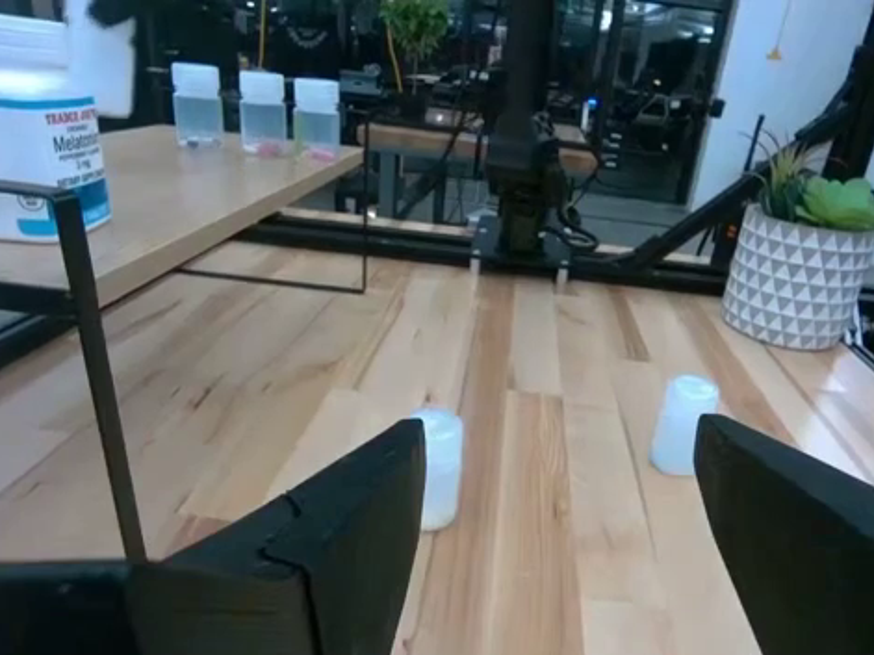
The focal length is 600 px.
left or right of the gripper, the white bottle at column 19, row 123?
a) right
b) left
b) left
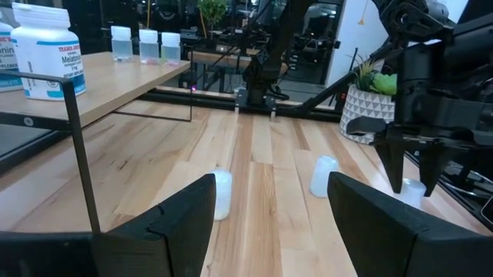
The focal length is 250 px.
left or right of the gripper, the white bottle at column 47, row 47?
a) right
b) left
b) left
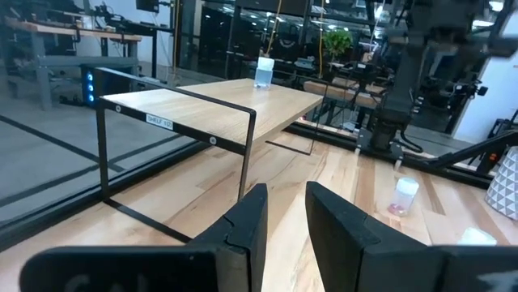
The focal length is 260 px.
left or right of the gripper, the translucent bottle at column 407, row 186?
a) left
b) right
b) right
